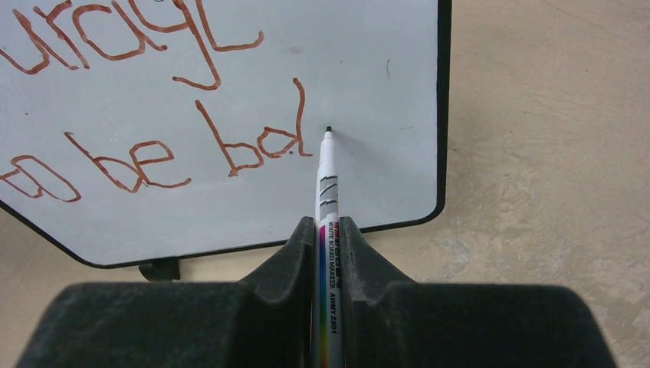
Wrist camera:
The white marker at (328,192) appears at a camera distance of 148 millimeters.
From the viewpoint of this photo, the surface at (57,132) is 184 millimeters away.
As far as I can tell, the surface at (281,50) is 159 millimeters from the camera.
